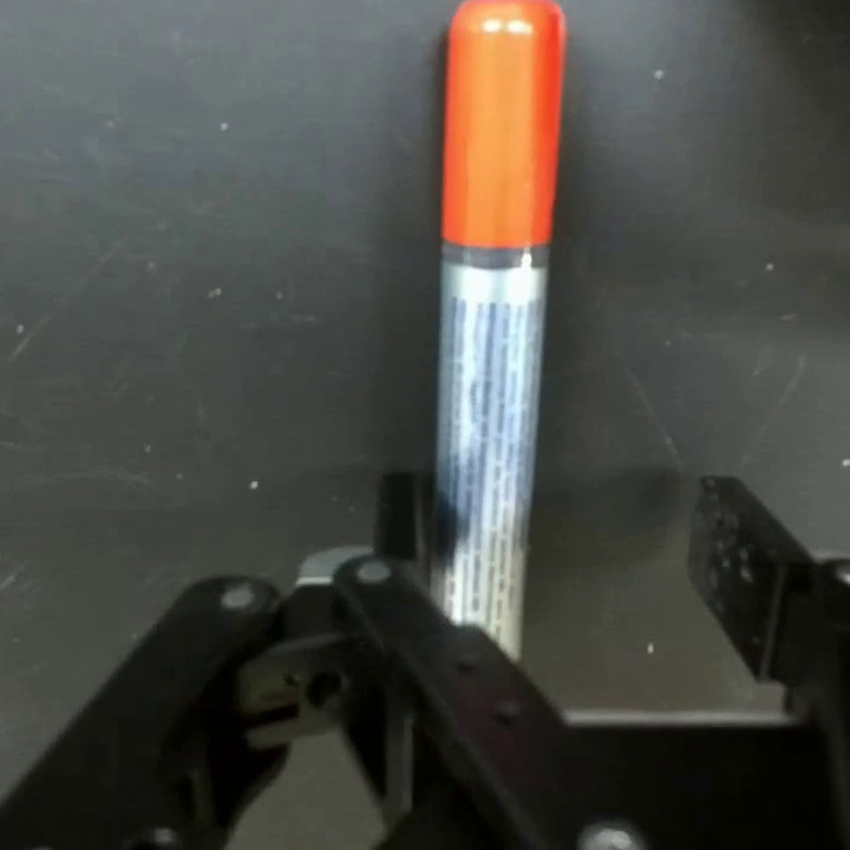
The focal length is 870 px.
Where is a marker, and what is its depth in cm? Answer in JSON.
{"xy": [472, 452], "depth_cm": 15.6}
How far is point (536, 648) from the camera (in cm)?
19.1
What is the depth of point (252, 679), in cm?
10.9
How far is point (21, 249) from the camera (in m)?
0.15
